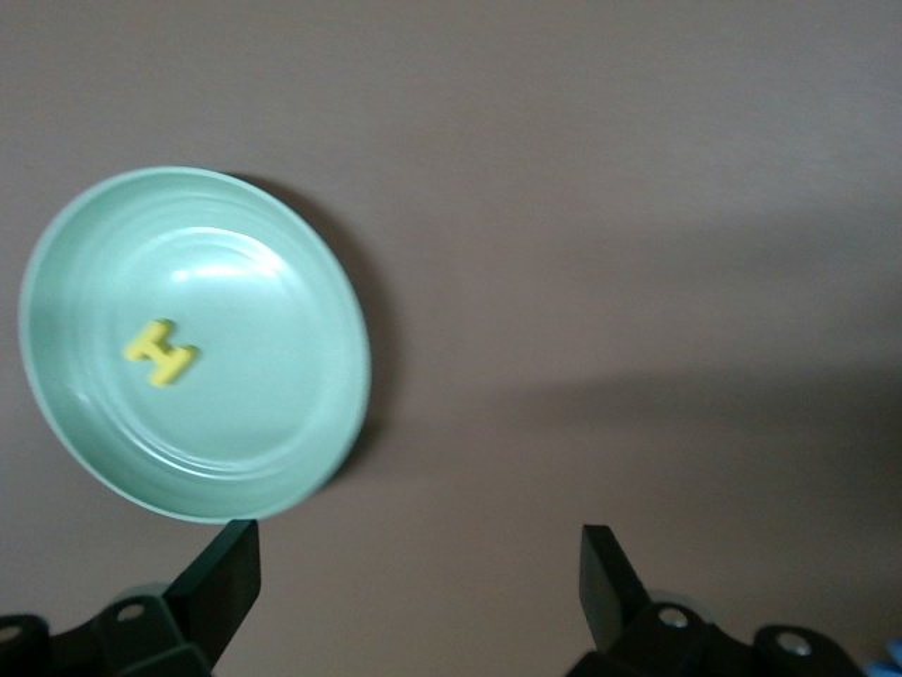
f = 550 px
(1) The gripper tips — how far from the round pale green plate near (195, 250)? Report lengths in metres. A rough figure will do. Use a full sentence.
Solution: The round pale green plate near (195, 250) sits 0.23 meters from the gripper's fingertips.
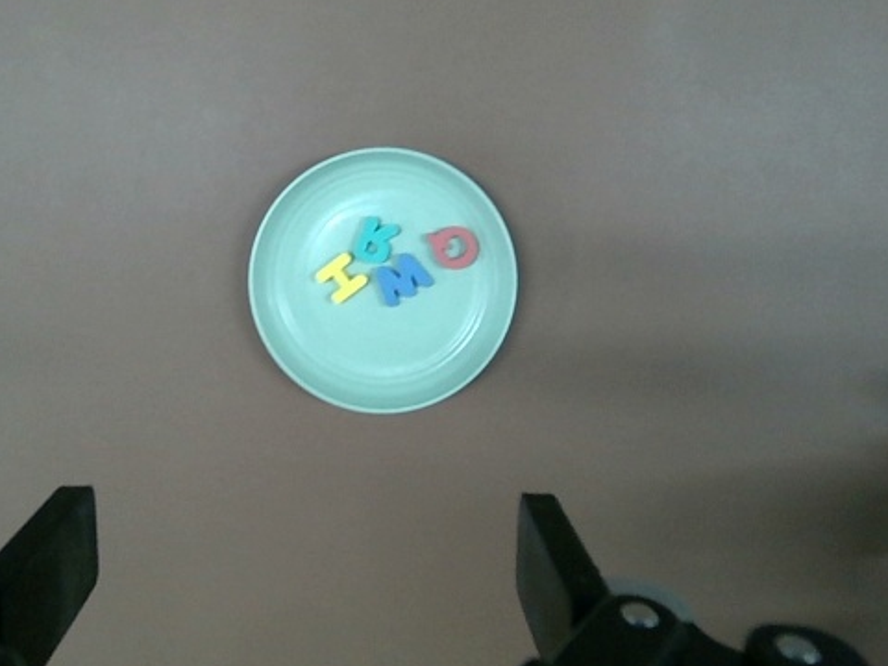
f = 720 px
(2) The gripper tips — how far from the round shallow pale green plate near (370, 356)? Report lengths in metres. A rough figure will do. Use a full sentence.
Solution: The round shallow pale green plate near (370, 356) sits 0.40 meters from the gripper's fingertips.
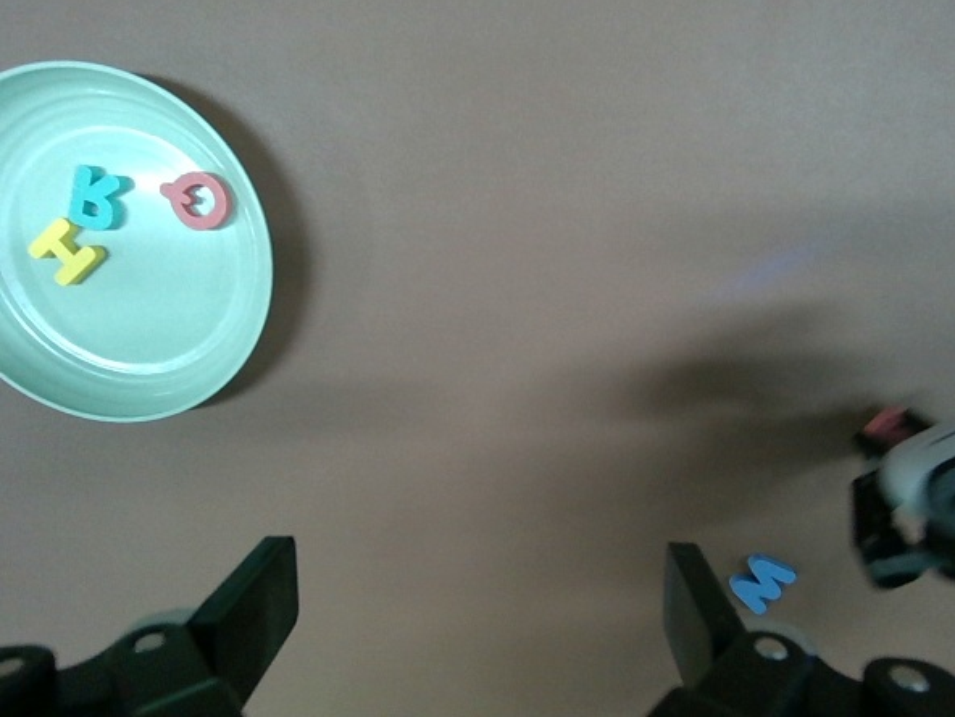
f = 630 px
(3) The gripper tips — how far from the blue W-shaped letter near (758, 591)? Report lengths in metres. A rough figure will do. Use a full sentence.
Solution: The blue W-shaped letter near (758, 591) sits 0.32 meters from the gripper's fingertips.
